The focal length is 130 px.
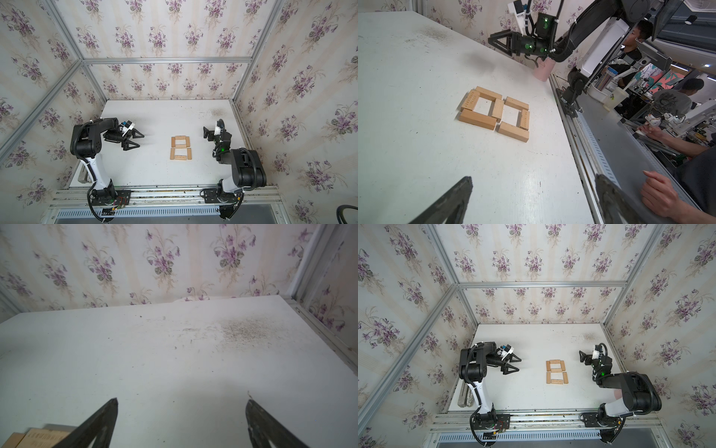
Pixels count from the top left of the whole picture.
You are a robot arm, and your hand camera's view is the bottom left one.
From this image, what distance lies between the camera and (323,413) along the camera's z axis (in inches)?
7.11

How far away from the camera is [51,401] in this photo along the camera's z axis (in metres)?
0.235

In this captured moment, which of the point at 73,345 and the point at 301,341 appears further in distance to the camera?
the point at 73,345

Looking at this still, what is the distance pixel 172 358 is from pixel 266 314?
30.1cm

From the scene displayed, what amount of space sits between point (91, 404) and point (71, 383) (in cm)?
7.8

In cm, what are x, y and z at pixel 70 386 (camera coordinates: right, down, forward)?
(-22.0, 9.6, 25.4)

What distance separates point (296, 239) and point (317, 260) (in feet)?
0.284

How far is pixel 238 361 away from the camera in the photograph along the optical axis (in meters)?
0.259

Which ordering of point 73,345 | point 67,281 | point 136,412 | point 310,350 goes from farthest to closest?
point 67,281, point 73,345, point 310,350, point 136,412

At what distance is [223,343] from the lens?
298 millimetres

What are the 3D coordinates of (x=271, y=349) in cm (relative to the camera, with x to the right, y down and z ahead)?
(20.3, 2.7, 27.1)

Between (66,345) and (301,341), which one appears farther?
(66,345)

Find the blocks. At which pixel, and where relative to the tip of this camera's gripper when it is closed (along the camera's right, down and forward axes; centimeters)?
(44, 437), offset (-20.3, 9.2, 9.4)

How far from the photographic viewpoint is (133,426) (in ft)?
0.633

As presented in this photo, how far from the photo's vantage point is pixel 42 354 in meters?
0.339

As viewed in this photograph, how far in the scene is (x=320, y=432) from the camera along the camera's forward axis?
0.166 m

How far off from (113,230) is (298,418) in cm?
58.9

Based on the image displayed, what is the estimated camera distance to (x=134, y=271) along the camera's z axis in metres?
0.447
